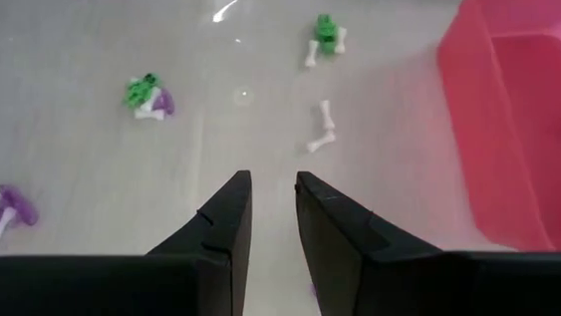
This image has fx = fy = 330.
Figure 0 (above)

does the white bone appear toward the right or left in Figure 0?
left
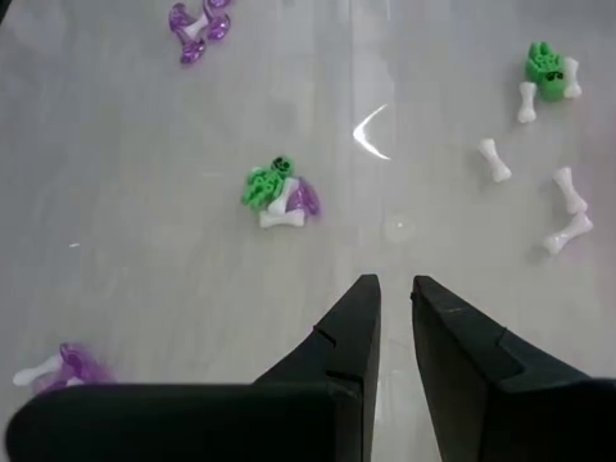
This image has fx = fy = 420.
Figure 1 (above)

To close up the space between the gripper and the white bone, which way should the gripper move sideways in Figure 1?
right
